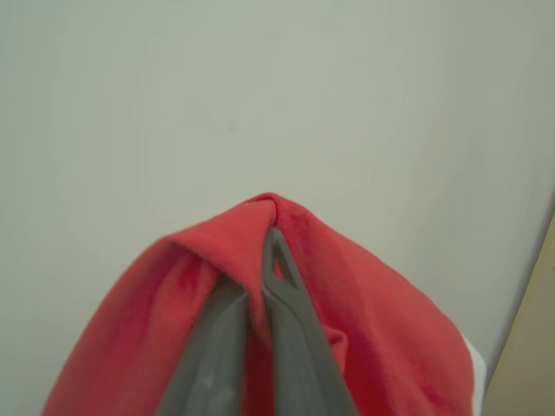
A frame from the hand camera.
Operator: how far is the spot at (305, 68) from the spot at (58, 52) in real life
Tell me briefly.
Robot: 266 mm
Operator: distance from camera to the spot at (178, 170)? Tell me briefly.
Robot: The depth is 365 mm.
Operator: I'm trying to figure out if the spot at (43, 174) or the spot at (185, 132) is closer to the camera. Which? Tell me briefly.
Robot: Going with the spot at (43, 174).
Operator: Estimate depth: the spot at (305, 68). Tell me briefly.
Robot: 416 mm, roughly.
